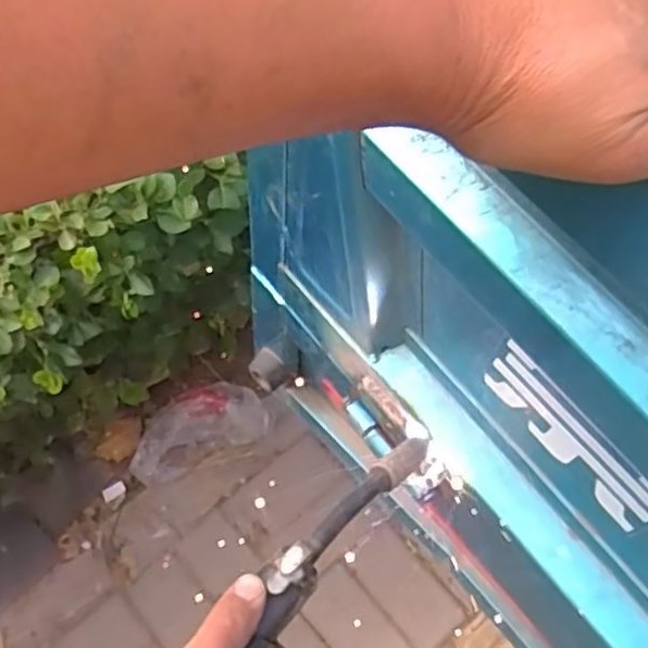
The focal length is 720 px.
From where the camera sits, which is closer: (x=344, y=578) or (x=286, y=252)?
(x=286, y=252)

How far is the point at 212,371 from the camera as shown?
1262mm

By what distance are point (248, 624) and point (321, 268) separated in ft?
0.749

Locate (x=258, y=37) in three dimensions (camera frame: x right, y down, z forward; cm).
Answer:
(-1.4, -5.9, 14.9)

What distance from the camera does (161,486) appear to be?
1180 mm

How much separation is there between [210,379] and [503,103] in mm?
1099

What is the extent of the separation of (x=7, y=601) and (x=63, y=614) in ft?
0.294

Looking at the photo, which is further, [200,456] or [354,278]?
[200,456]

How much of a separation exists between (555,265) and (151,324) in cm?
68.2

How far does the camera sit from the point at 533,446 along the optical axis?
1.409 feet

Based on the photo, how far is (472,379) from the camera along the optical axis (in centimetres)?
44.0

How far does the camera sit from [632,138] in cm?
19.4

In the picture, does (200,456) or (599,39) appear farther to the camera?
(200,456)

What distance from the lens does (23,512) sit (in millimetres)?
1149

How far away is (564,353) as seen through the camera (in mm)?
326

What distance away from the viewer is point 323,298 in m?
0.502

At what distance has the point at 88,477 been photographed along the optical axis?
1.178m

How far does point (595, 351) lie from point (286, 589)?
19.8 cm

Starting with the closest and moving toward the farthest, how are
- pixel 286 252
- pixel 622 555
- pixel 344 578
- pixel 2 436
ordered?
1. pixel 622 555
2. pixel 286 252
3. pixel 2 436
4. pixel 344 578

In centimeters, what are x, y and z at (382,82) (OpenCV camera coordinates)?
(1.4, -5.9, 17.5)

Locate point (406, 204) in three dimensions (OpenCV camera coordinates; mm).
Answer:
(40, -59, 356)

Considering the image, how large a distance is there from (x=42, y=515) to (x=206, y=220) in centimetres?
63.0

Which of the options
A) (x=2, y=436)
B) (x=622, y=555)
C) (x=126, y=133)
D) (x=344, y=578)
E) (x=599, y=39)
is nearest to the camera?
(x=126, y=133)
